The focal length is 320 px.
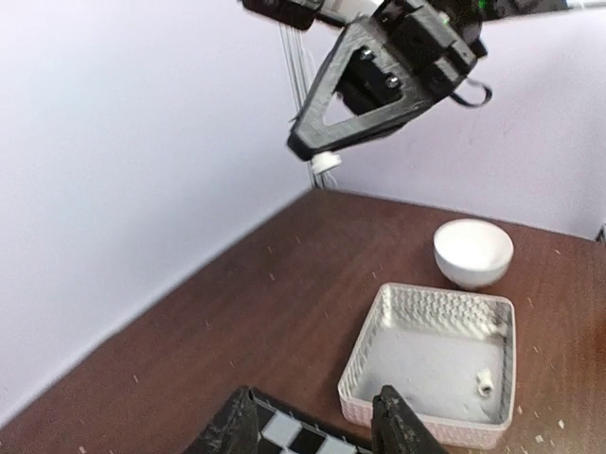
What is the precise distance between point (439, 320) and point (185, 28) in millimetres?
662

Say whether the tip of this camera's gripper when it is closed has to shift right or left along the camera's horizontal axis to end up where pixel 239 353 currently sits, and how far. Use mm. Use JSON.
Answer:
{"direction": "left", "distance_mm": 100}

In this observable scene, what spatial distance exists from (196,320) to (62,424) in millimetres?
283

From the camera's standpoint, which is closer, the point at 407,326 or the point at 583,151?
the point at 407,326

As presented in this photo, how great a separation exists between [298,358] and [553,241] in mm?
489

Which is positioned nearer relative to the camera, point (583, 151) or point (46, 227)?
point (46, 227)

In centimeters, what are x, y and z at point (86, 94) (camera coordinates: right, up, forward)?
(-36.3, 23.0, 39.1)

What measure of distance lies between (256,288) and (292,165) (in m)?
0.390

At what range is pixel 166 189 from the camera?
54.8 centimetres

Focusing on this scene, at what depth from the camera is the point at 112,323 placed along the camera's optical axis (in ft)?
1.618

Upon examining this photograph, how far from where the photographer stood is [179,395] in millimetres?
357

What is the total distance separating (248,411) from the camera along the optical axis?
8.6 centimetres

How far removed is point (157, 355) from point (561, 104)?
2.662ft

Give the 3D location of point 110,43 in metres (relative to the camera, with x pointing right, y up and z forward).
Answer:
(-0.338, 0.325, 0.394)

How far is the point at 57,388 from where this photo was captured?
37.1 cm

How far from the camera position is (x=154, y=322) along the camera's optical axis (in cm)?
48.8

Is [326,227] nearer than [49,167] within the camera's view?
No

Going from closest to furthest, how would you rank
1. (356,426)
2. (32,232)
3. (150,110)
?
(356,426) < (32,232) < (150,110)

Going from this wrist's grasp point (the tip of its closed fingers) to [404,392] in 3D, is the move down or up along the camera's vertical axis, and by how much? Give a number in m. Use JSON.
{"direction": "down", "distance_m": 0.119}

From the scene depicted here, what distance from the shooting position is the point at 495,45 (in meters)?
0.449

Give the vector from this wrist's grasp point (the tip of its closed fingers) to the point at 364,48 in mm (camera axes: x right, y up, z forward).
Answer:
(27, 155, 58)

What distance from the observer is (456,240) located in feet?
1.489

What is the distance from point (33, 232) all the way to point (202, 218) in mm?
333

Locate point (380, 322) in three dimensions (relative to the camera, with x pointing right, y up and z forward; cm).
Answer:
(9.0, -11.3, 40.6)

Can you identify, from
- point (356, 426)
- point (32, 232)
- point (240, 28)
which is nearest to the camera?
point (356, 426)

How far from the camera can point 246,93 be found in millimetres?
644

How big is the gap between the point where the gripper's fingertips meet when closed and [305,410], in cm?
26.9
